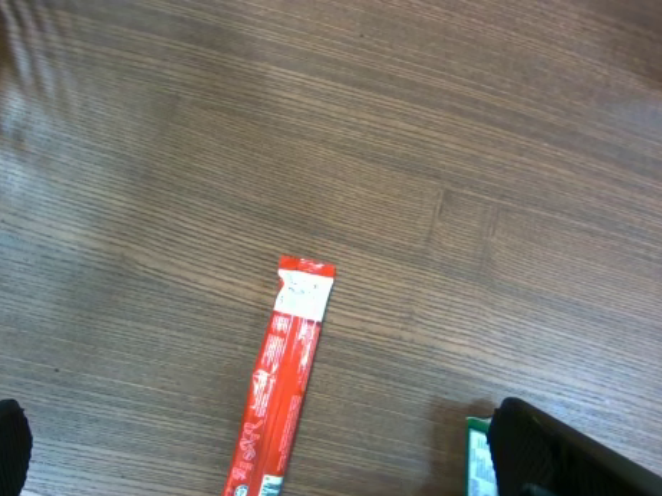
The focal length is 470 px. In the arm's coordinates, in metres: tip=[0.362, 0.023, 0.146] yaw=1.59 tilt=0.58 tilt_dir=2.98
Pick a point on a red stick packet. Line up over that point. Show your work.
Red stick packet: pixel (308, 278)
Going straight down, the gripper lands at: (224, 353)
Error right in the image ≈ 0.044 m
Error up in the image ≈ 0.041 m
Image right, in the arm's axes = (cos(yaw), sin(yaw)) = (cos(1.59), sin(1.59)) = (-0.019, 1.000)
Image up, in the arm's axes = (-sin(yaw), cos(yaw)) = (-1.000, -0.019)
Move = error right * image right + error up * image up = 0.044 * (-0.019, 1.000) + 0.041 * (-1.000, -0.019) = (-0.042, 0.043) m
Target = tip + move = (0.362, 0.023) + (-0.042, 0.043) = (0.320, 0.066) m
Distance to move = sqrt((-0.042)^2 + 0.043^2) = 0.060 m
Lined up to begin with (within 0.02 m)? 0.060 >= 0.02, so no
